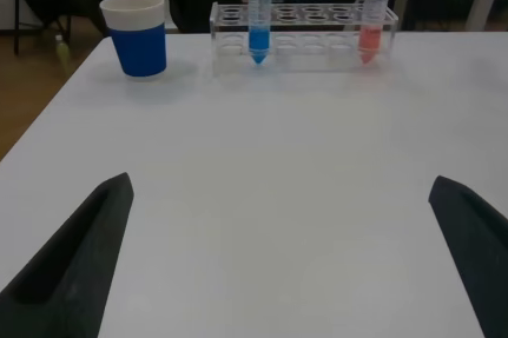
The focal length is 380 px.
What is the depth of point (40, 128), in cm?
41.9
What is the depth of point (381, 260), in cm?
27.6
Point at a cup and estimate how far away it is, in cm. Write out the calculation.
Location: (138, 40)
Opposite edges: (110, 36), (163, 35)
Size in the image = sqrt((163 - 110)^2 + (36 - 35)^2) = 53 px
True size: about 6.4 cm
Distance = focal length * true size / size in the image = 380 * 6.4 / 53 = 45.9 cm
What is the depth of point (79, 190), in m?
0.340
